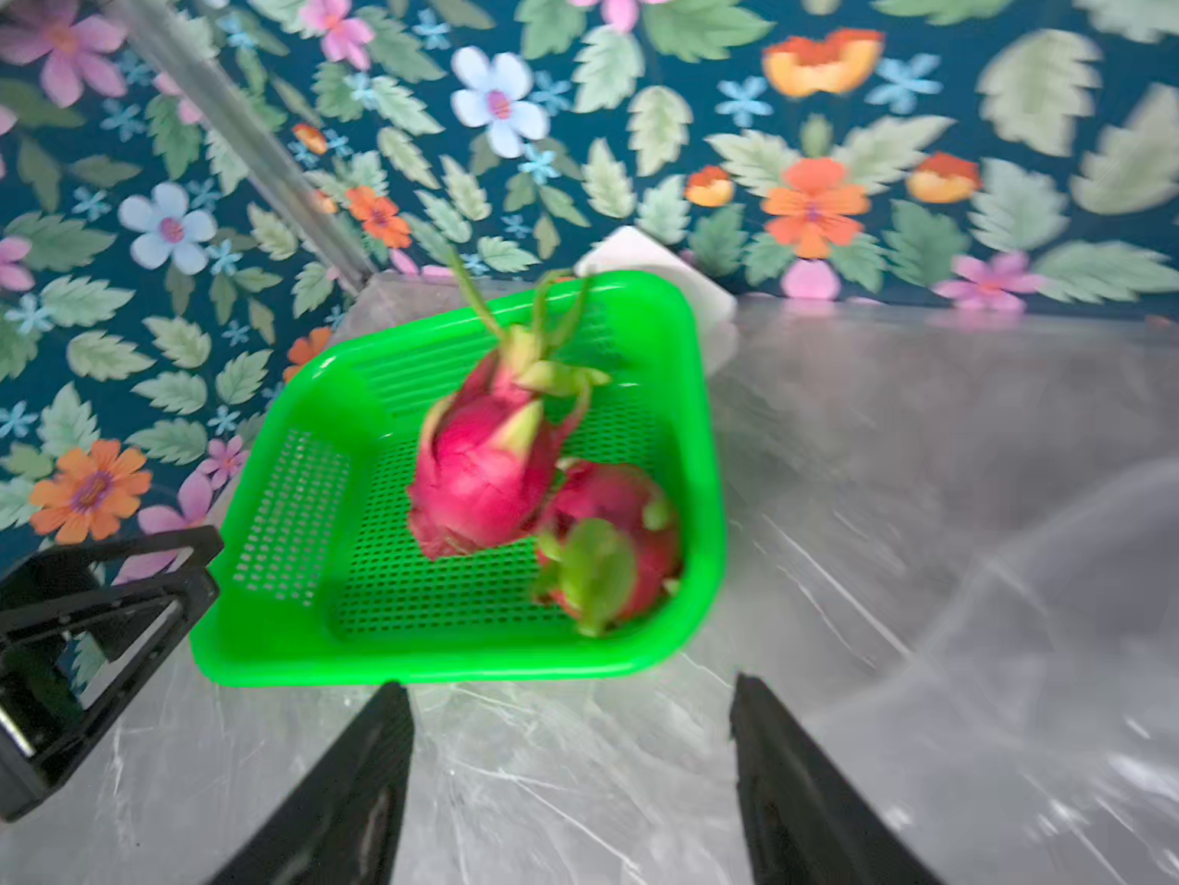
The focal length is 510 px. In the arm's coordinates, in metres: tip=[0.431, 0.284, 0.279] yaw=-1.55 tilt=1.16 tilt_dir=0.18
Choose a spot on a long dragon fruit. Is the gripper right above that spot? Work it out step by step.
Long dragon fruit: pixel (606, 526)
Where the gripper would land: (721, 804)
Gap right in the image ≈ -0.021 m
Gap up in the image ≈ 0.098 m
Image right, in the arm's axes = (cos(yaw), sin(yaw)) = (cos(-1.55), sin(-1.55)) = (0.021, -1.000)
Image up, in the arm's axes = (-sin(yaw), cos(yaw)) = (1.000, 0.021)
Move = gap right × image right + gap up × image up = -0.021 × (0.021, -1.000) + 0.098 × (1.000, 0.021) = (0.098, 0.023) m
New position = tip + move = (0.431, 0.284) + (0.098, 0.023) = (0.529, 0.307) m
Length of the move = √(0.098² + 0.023²) = 0.101 m
Lined up (within 0.02 m)? 0.101 ≥ 0.02, so no
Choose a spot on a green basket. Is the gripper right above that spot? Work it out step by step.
Green basket: pixel (336, 609)
Where the gripper would land: (721, 804)
Gap right in the image ≈ -0.297 m
Gap up in the image ≈ 0.132 m
Image right, in the arm's axes = (cos(yaw), sin(yaw)) = (cos(-1.55), sin(-1.55)) = (0.021, -1.000)
Image up, in the arm's axes = (-sin(yaw), cos(yaw)) = (1.000, 0.021)
Move = gap right × image right + gap up × image up = -0.297 × (0.021, -1.000) + 0.132 × (1.000, 0.021) = (0.126, 0.300) m
New position = tip + move = (0.431, 0.284) + (0.126, 0.300) = (0.557, 0.584) m
Length of the move = √(0.126² + 0.300²) = 0.325 m
Lined up (within 0.02 m)? 0.325 ≥ 0.02, so no
